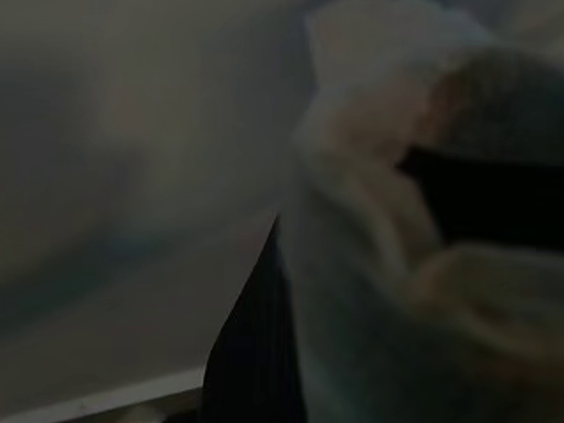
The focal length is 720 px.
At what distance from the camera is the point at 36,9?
262mm

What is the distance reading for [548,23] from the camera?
0.367 meters

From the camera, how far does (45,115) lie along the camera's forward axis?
0.310 metres

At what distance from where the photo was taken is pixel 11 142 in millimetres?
318

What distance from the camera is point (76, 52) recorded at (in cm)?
28.5

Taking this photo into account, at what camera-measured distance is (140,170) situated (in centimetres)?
36.6

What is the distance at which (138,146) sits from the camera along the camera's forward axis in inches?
13.72

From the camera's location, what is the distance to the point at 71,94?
304 mm

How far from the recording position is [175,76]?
31.4cm
